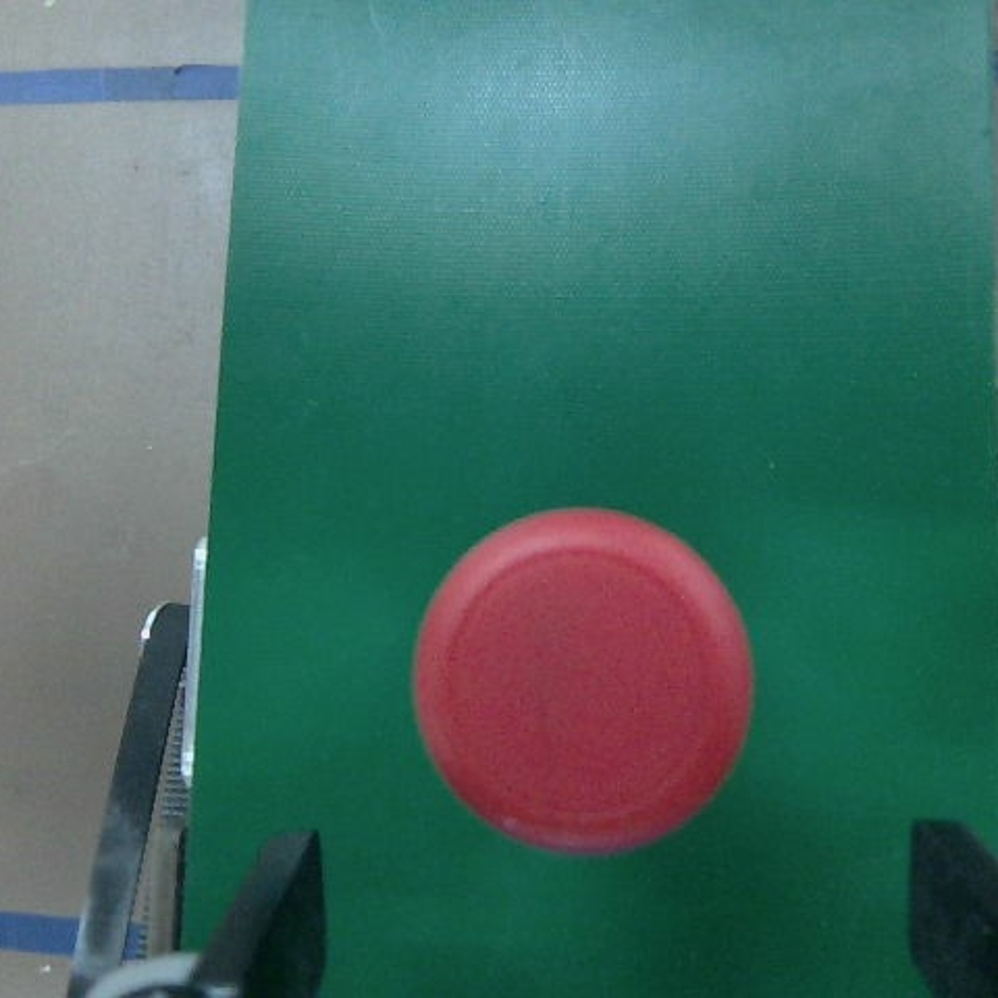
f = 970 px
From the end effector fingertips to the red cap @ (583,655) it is 3.9 centimeters.
